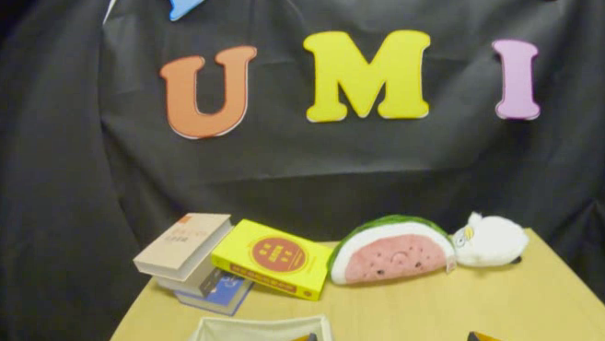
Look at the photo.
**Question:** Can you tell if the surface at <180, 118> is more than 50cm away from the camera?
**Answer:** Yes.

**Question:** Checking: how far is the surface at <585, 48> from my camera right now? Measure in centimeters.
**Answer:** 63.4cm.

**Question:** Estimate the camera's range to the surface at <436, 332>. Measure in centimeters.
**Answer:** 43.1cm.

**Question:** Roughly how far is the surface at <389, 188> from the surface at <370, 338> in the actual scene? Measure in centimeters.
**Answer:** 55.3cm.

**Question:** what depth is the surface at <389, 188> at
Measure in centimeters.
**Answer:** 89.6cm.

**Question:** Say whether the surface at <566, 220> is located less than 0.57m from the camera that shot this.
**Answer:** No.

